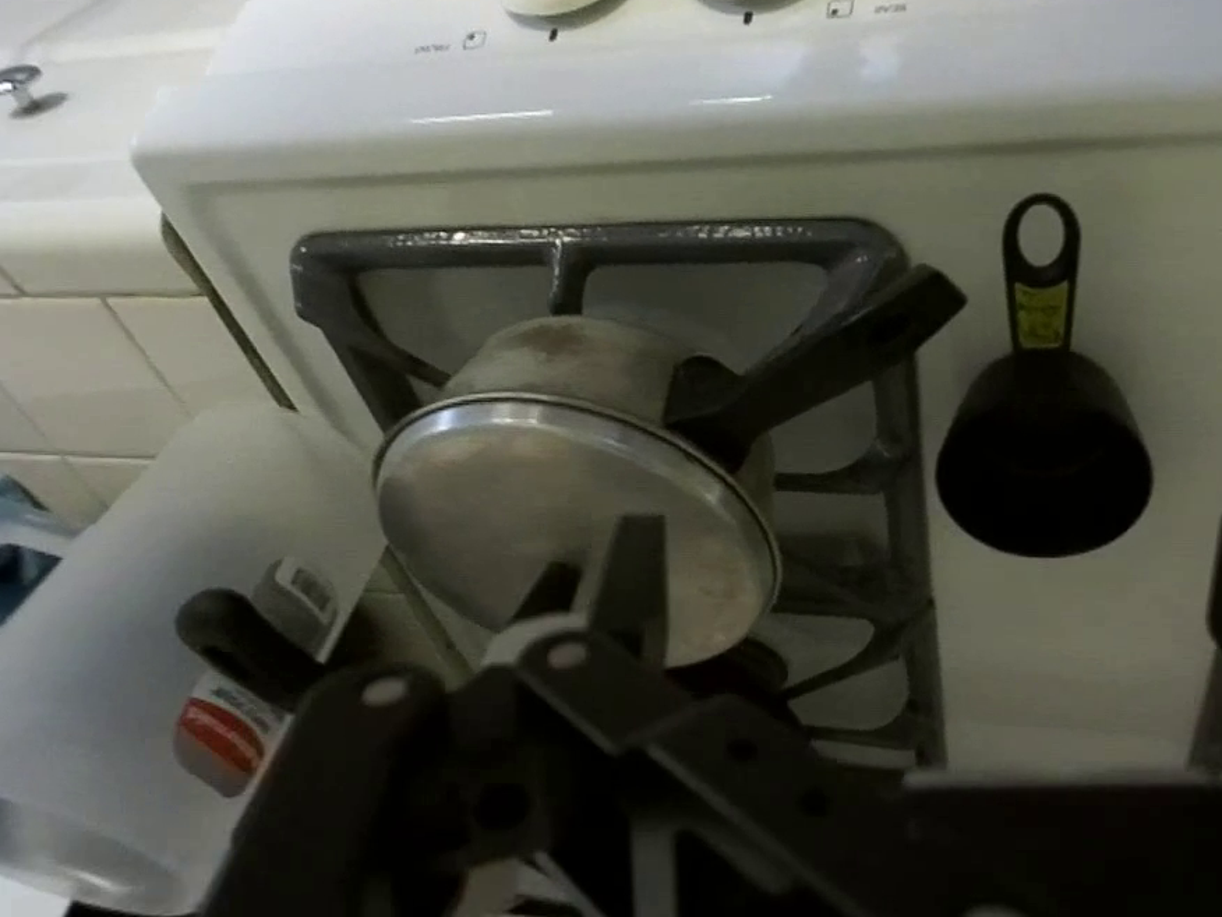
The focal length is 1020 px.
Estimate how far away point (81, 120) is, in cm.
52.7
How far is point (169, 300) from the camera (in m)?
0.473
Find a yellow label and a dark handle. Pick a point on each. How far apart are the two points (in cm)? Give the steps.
Yellow label: pixel (1042, 304), depth ≈ 34.0 cm
Dark handle: pixel (855, 346), depth ≈ 31.5 cm
Difference in the image plane ≈ 6.6 cm
Depth difference = 34.0 - 31.5 = 2.5 cm
Distance = sqrt(difference in the image plane^2 + depth difference^2) = sqrt(6.6^2 + 2.5^2) = 7.1 cm
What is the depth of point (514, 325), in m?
0.404
